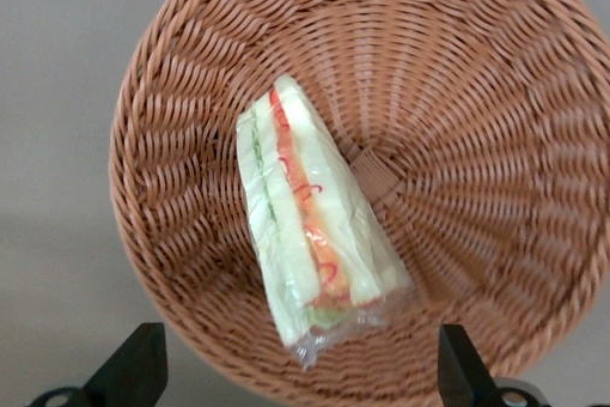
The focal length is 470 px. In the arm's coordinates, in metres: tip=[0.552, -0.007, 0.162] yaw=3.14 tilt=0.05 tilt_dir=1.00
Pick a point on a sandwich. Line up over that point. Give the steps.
Sandwich: at (313, 218)
Going straight down, the gripper lands at: (313, 292)
Error right in the picture ≈ -0.001 m
Error up in the picture ≈ 0.026 m
Picture right, in the arm's axes = (cos(yaw), sin(yaw)) = (cos(3.14), sin(3.14)) = (-1.000, 0.002)
Picture up, in the arm's axes = (-sin(yaw), cos(yaw)) = (-0.002, -1.000)
Move = error right × picture right + error up × picture up = -0.001 × (-1.000, 0.002) + 0.026 × (-0.002, -1.000) = (0.001, -0.026) m
Target = tip + move = (0.552, -0.007) + (0.001, -0.026) = (0.553, -0.033) m
Distance to move = √(0.001² + (-0.026)²) = 0.026 m
Lined up to begin with (within 0.02 m)? 0.026 ≥ 0.02, so no
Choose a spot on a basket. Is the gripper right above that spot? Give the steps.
Basket: at (492, 128)
Going straight down, the gripper lands at: (313, 292)
Error right in the picture ≈ 0.104 m
Error up in the picture ≈ 0.056 m
Picture right, in the arm's axes = (cos(yaw), sin(yaw)) = (cos(3.14), sin(3.14)) = (-1.000, 0.002)
Picture up, in the arm's axes = (-sin(yaw), cos(yaw)) = (-0.002, -1.000)
Move = error right × picture right + error up × picture up = 0.104 × (-1.000, 0.002) + 0.056 × (-0.002, -1.000) = (-0.104, -0.056) m
Target = tip + move = (0.552, -0.007) + (-0.104, -0.056) = (0.448, -0.063) m
Distance to move = √((-0.104)² + (-0.056)²) = 0.118 m
Lined up (within 0.02 m)? 0.118 ≥ 0.02, so no
